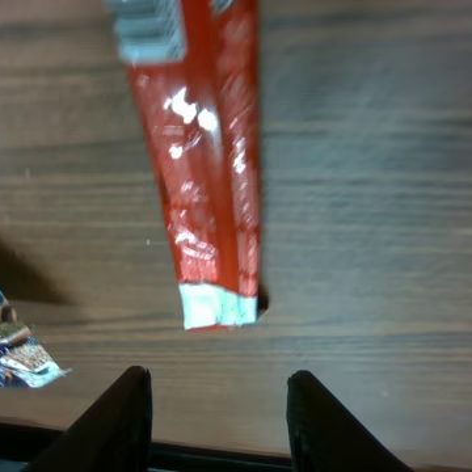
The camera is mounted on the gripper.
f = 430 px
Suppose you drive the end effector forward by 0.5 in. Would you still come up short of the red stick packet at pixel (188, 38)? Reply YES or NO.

YES

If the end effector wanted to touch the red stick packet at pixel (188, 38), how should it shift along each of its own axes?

0.3 in left, then 2.8 in up, then 1.2 in forward

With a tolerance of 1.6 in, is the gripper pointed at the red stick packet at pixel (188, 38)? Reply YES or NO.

NO

